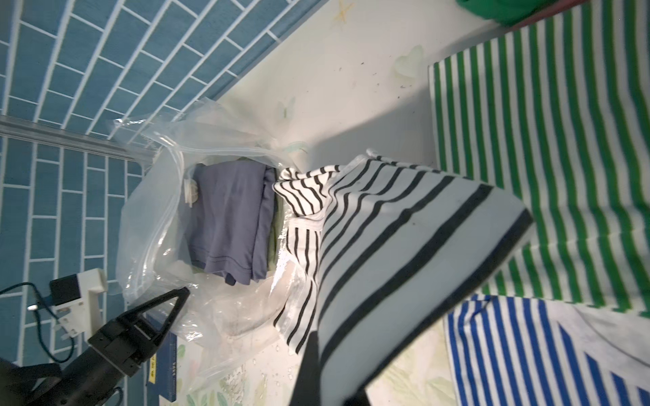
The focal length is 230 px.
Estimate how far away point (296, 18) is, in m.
0.388
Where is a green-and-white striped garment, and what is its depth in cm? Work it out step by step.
Position in the image: (540, 99)
Edges: (539, 22), (539, 297)
Apparent span = 297 - 22 = 275 px
Real span ≈ 20.4 cm
Distance = focal length × real span / apparent span = 230 × 20.4 / 275 = 17.1 cm
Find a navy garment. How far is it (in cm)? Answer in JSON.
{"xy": [233, 209], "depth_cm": 34.8}
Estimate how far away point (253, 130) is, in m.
0.416
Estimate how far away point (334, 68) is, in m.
0.324
